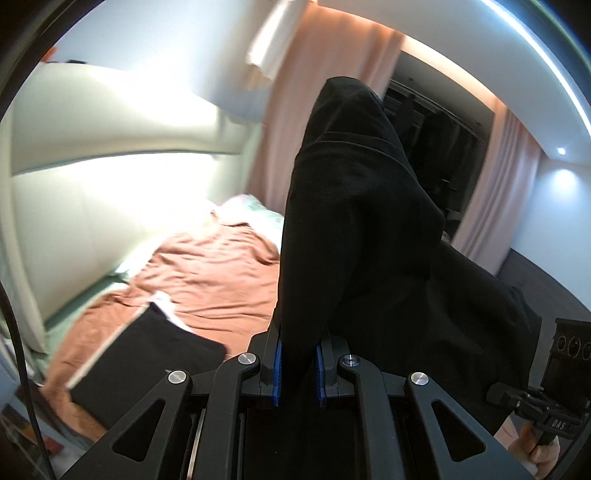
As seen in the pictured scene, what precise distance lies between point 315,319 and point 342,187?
0.193 feet

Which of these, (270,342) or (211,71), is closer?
(270,342)

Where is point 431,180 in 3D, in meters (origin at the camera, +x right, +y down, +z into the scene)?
(1.163, -0.645, 1.632)

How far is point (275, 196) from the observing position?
1637 millimetres

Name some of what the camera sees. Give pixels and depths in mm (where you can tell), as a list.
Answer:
- black garment (354, 236)
- bed (222, 273): 733 mm

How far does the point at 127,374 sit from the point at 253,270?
67.7 centimetres

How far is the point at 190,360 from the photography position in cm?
36.8

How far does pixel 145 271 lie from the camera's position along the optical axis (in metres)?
0.59

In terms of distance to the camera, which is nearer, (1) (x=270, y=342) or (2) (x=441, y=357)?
(1) (x=270, y=342)

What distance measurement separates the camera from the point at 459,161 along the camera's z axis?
1489 millimetres

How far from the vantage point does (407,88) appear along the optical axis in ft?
4.93

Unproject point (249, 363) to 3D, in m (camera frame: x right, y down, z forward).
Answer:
(-0.017, 0.039, 0.074)

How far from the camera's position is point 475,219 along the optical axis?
1.35 m

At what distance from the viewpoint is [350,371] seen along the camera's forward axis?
71mm

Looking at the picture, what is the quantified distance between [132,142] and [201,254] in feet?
1.45

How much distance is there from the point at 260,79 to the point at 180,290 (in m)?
1.25

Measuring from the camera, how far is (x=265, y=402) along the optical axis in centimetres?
6.5

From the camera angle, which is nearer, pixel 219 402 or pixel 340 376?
pixel 219 402
